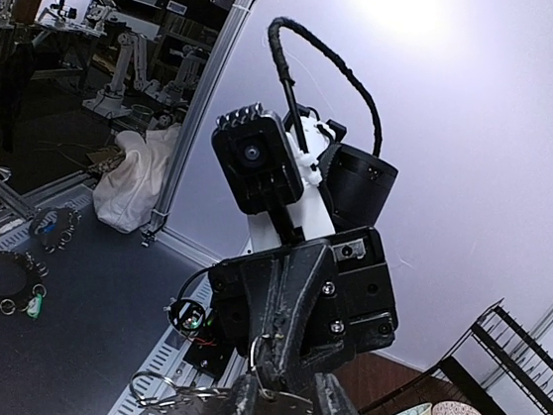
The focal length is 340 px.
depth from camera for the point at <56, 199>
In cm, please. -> 66.7 centimetres
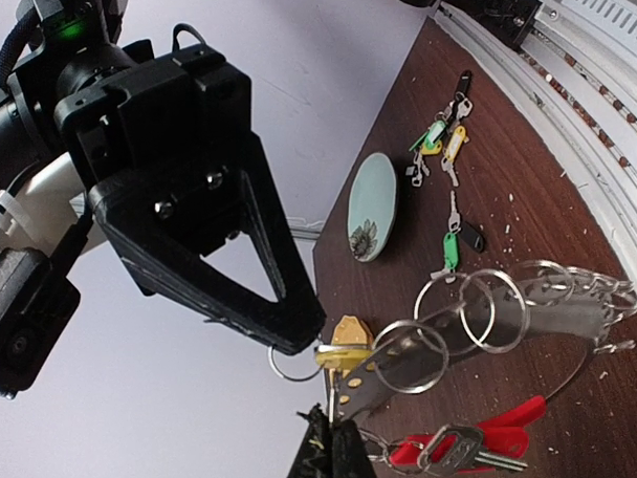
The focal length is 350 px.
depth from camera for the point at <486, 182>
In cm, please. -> 36.4 centimetres
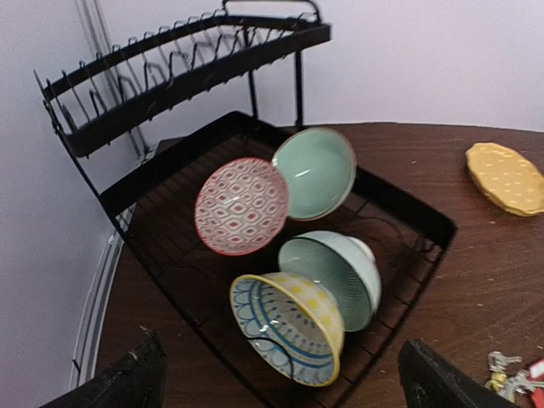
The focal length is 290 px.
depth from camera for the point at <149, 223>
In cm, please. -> 40.1 centimetres
